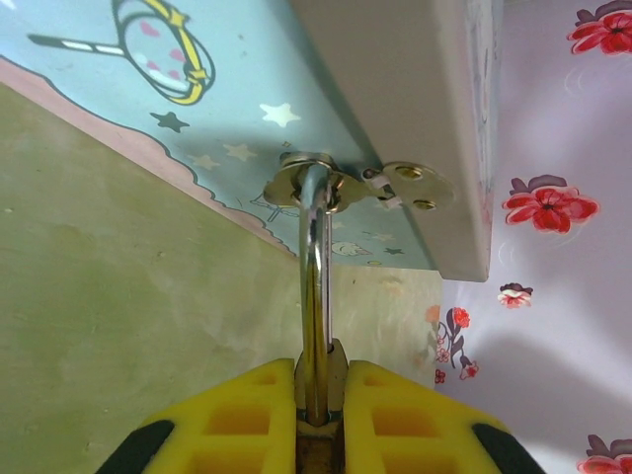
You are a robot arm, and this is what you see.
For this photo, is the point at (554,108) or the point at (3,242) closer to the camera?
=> The point at (3,242)
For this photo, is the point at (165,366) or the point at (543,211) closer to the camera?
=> The point at (165,366)
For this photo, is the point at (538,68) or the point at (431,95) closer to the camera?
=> The point at (431,95)
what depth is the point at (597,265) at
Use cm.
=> 52.5 cm
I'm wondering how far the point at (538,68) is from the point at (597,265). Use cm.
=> 31.3 cm
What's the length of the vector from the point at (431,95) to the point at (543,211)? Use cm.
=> 60.4 cm
